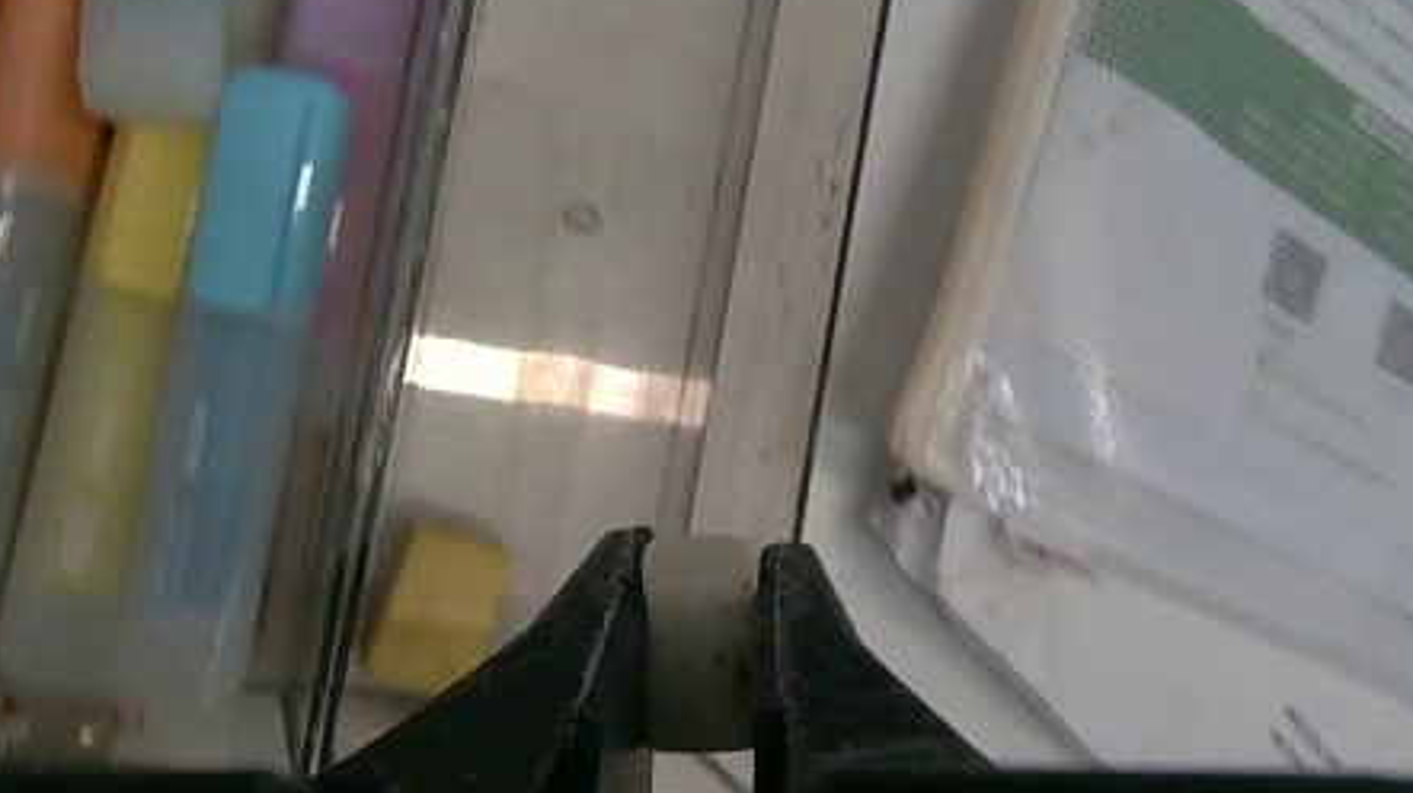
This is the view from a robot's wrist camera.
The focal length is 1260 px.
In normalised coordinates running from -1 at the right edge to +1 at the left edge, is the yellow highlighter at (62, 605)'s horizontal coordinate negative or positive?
positive
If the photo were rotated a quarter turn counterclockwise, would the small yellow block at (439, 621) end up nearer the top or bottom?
bottom
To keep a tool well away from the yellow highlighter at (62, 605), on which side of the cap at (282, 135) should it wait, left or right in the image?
right
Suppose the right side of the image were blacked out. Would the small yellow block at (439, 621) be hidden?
no
